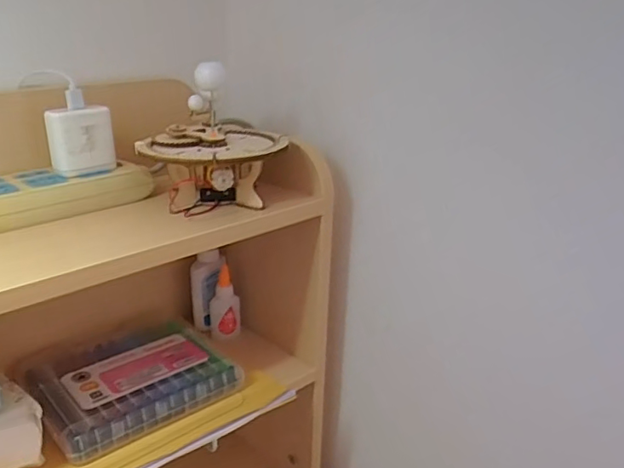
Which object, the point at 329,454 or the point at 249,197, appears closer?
the point at 249,197

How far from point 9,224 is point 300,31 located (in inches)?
13.84

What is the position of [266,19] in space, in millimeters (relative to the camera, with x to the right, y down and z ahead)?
(-53, -227, 616)

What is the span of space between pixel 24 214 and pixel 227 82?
31.2 cm

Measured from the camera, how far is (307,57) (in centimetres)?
59.8

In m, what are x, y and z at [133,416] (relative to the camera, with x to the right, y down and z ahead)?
(-0.159, 0.162, 0.454)

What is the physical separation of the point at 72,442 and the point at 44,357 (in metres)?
0.16

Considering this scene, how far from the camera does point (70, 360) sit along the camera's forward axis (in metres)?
0.54

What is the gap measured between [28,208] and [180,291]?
0.24 metres

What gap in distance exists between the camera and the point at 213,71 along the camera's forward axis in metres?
0.48

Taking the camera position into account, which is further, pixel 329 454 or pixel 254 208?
pixel 329 454

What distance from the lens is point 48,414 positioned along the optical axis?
0.44 metres

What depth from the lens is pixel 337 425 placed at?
25.97 inches

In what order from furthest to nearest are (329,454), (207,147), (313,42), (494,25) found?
(329,454), (313,42), (207,147), (494,25)

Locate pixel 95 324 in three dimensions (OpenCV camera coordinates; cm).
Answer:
(-24.9, 10.4, 59.6)

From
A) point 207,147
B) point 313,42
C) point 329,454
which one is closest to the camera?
point 207,147

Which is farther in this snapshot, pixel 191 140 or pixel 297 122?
pixel 297 122

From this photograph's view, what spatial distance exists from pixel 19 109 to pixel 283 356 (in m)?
0.37

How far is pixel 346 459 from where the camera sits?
0.68m

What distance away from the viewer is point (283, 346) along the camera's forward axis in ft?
2.06

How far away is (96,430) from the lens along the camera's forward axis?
433 millimetres

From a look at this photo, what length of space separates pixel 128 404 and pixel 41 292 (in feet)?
0.51

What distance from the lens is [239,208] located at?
49.3 cm
